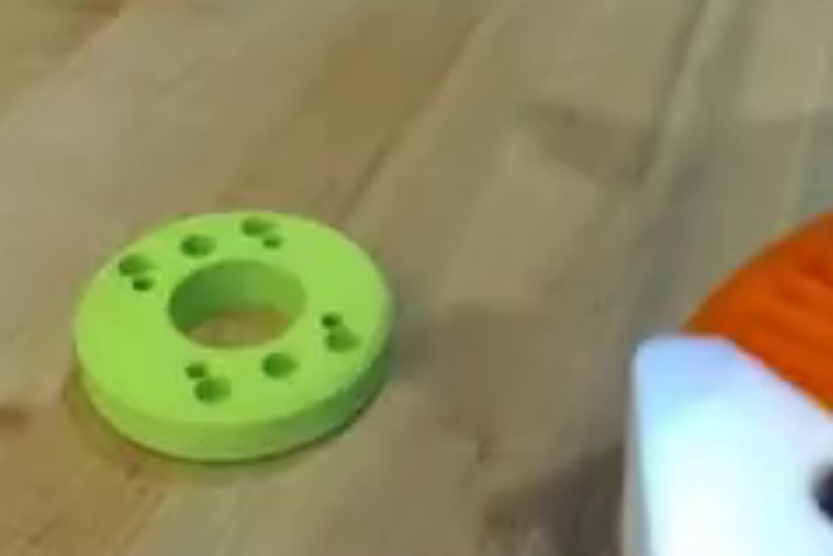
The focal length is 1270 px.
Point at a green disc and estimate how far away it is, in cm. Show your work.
Pixel: (232, 316)
Edge pixels: (75, 337), (386, 337)
Size in the image = 386 - 75 = 311 px
True size ≈ 8.5 cm
Depth = focal length · true size / size in the image = 1270 · 8.5 / 311 = 34.7 cm
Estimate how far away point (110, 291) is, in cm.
36.4
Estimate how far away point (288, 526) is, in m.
0.331
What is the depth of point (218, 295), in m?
0.382
